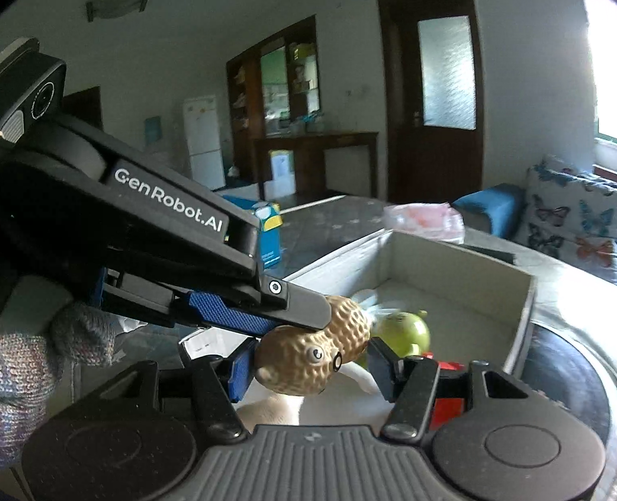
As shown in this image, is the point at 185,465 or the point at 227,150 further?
the point at 227,150

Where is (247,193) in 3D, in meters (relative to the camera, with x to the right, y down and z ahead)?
(-0.747, -0.717, 3.616)

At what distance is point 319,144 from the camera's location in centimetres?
221.8

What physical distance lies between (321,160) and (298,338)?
298.4 cm

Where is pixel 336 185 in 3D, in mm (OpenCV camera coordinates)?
(270, -651, 2913)

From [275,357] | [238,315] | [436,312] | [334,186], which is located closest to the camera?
[275,357]

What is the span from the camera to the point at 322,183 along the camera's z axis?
10.055 ft

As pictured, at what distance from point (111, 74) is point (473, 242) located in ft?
14.90

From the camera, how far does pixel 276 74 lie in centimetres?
348.9

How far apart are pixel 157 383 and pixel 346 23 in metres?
3.06

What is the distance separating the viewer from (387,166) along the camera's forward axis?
2384 millimetres

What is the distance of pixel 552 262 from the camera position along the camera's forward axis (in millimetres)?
391

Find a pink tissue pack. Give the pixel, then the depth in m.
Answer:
[422,221], 0.435 m

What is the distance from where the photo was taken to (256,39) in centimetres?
322.1

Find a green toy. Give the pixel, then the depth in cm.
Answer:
[406, 333], 20.7 cm

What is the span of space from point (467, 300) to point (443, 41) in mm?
2521

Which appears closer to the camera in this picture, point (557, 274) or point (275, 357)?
point (275, 357)

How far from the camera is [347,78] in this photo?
2.42 m

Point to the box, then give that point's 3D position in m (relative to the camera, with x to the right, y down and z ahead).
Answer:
(454,266), at (0.158, 0.015, 0.298)

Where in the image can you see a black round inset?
(562, 367)

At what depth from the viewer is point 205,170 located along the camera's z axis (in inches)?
149.85
